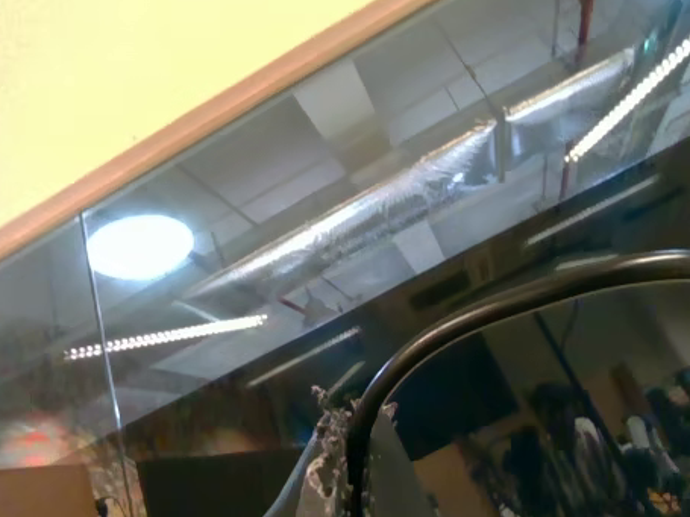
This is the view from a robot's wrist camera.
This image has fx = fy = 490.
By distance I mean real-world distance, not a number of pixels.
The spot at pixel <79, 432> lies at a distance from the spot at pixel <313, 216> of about 57.6 cm.
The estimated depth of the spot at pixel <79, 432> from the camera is 90.0 cm.
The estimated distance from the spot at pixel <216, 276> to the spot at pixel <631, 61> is 78.8 cm.
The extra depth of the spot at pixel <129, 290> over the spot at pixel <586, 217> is 21.8 cm.
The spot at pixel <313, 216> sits 87.2 cm from the camera.
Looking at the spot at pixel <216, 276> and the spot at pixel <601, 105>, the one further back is the spot at pixel <216, 276>.
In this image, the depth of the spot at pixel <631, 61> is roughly 77.1 cm.
